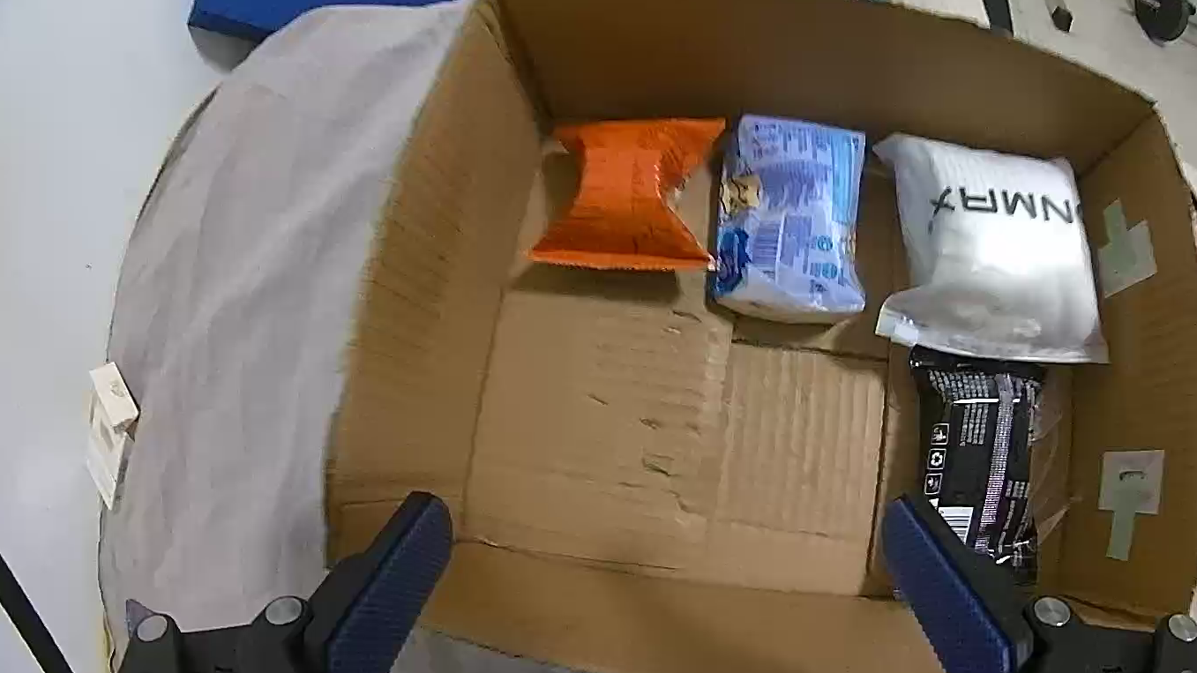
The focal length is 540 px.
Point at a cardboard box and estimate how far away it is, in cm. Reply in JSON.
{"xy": [662, 479], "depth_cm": 24.5}
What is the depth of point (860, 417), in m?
0.25
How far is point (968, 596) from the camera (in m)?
0.07
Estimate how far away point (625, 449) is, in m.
0.25
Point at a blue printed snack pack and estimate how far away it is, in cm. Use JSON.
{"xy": [785, 248], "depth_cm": 23.1}
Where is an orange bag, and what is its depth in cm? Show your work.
Pixel: (618, 224)
Endpoints: (619, 268), (633, 121)
Apparent size = √((633 − 619)² + (268 − 121)²) = 148 px
Real size ≈ 6.7 cm
Depth = focal length × real size / apparent size = 540 × 6.7 / 148 = 24.4 cm
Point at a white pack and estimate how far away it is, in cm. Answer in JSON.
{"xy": [991, 228], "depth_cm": 20.1}
